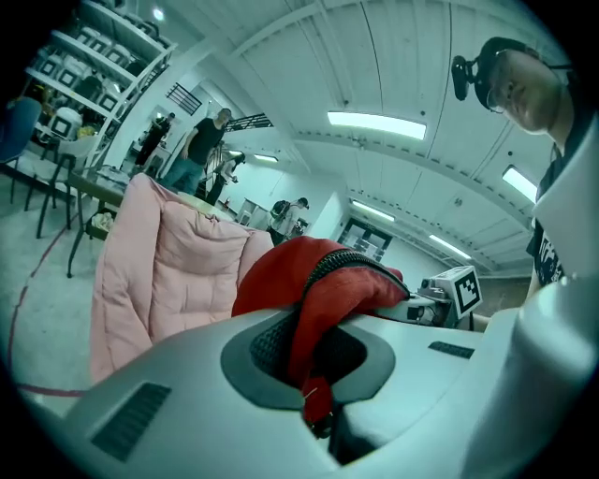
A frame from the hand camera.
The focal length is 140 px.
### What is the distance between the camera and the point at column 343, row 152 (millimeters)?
2691 millimeters

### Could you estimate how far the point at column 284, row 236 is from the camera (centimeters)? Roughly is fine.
303 centimeters

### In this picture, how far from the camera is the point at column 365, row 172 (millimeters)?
2918 millimeters

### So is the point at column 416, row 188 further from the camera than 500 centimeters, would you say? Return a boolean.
False

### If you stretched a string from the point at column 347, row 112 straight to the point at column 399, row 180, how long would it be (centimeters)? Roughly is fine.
186 centimeters

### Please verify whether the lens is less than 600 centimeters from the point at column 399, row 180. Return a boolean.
True

